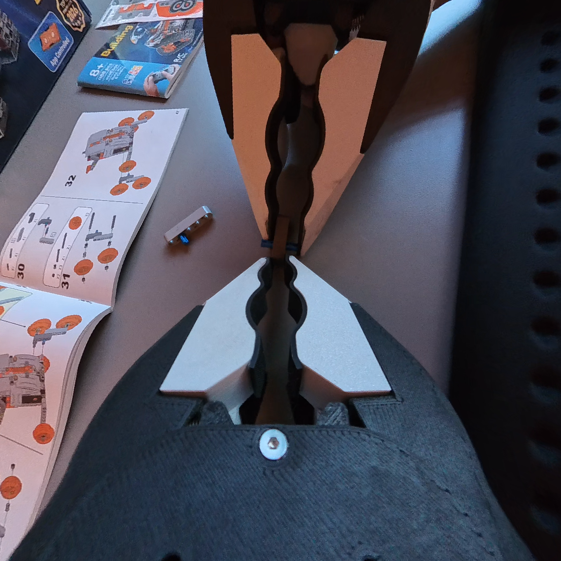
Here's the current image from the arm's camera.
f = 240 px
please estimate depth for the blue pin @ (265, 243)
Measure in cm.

15.1

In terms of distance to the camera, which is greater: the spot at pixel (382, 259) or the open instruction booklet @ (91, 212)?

open instruction booklet @ (91, 212)

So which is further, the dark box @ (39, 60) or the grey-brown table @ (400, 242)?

dark box

